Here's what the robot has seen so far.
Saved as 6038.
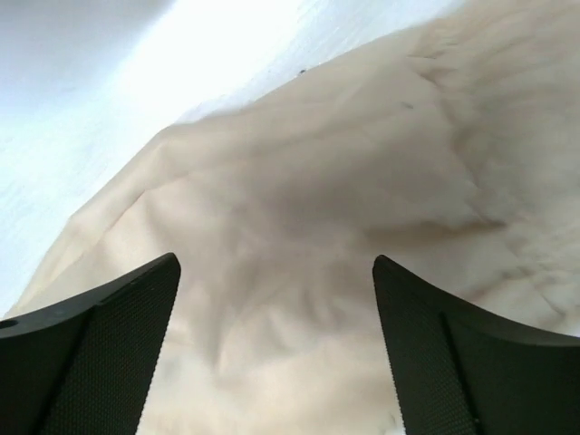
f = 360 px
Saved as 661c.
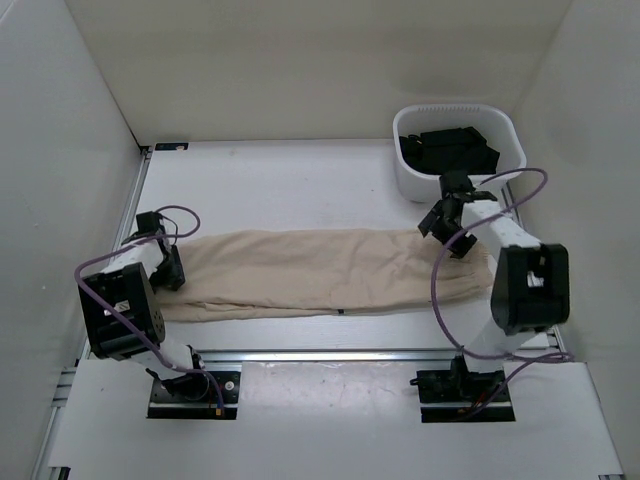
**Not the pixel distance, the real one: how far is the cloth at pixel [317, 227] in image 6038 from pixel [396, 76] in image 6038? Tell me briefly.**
It's about 8.7 centimeters.

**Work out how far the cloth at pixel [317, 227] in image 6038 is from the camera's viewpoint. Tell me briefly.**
20.1 centimeters from the camera.

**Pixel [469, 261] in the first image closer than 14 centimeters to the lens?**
No.

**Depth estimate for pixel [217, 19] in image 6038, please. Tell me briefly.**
That's 15.6 centimeters.

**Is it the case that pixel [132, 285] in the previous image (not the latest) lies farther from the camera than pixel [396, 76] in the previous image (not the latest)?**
No.

